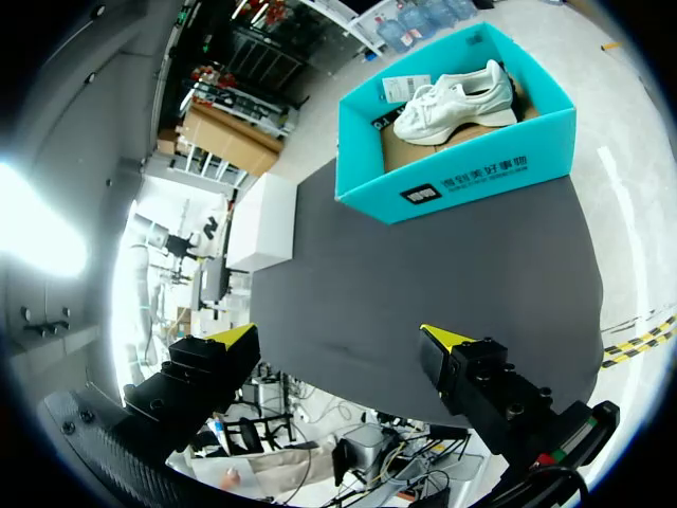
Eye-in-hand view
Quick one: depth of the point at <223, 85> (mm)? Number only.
2369

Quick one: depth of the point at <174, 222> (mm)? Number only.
3755

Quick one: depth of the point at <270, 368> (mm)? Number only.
2009

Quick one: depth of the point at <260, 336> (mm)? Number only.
862

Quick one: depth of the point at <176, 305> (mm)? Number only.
3424

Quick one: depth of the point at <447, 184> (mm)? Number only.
304

